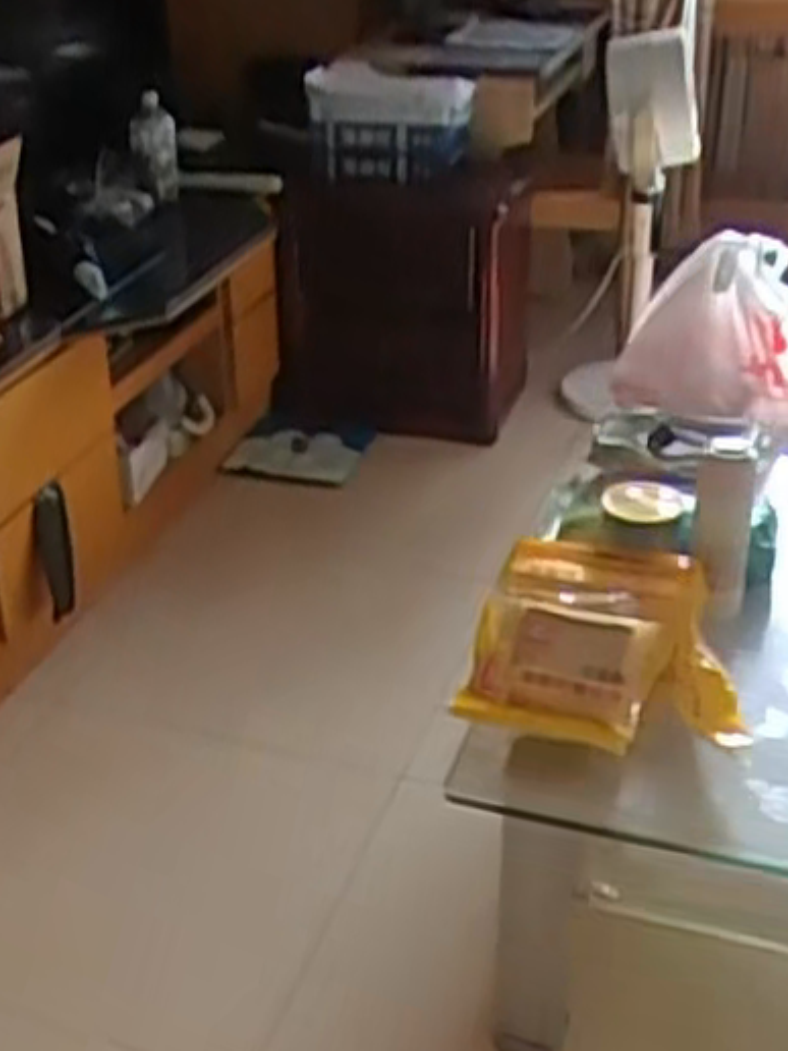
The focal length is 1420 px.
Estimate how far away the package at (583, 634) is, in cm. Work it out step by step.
Endpoints: (452, 702), (740, 704)
Actual span ~ 32.8 cm
Apparent span = sqrt((740 - 452)**2 + (704 - 702)**2) = 288 px
Depth = focal length * actual span / apparent span = 1420 * 32.8 / 288 = 161.7 cm
